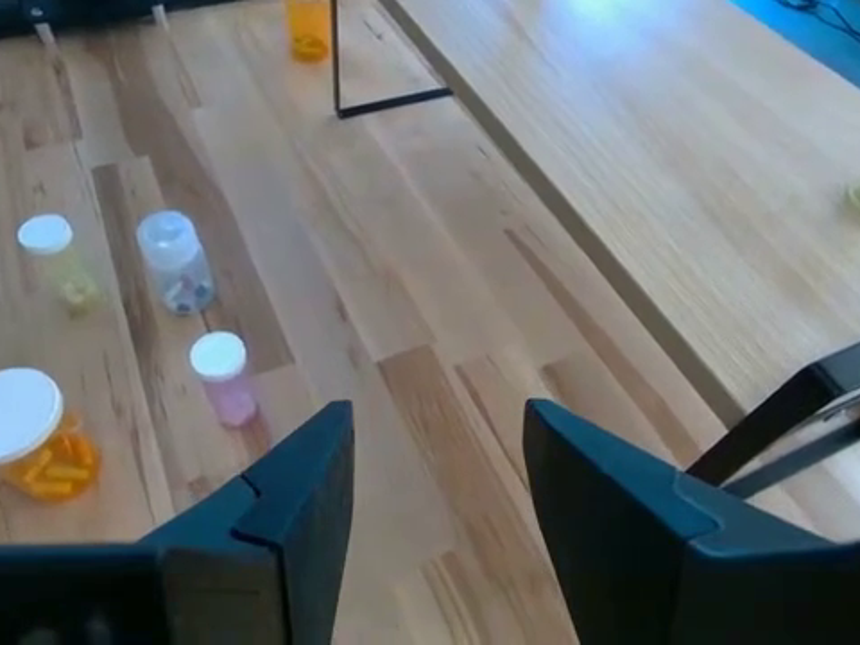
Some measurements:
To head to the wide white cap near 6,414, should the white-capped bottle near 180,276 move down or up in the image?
Down
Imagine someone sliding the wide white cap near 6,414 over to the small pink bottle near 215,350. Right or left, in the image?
Right
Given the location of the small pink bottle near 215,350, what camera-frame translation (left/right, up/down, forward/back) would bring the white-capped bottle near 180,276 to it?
3.9 centimeters right; 4.1 centimeters down; 5.7 centimeters back
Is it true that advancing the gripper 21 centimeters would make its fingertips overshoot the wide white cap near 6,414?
Yes
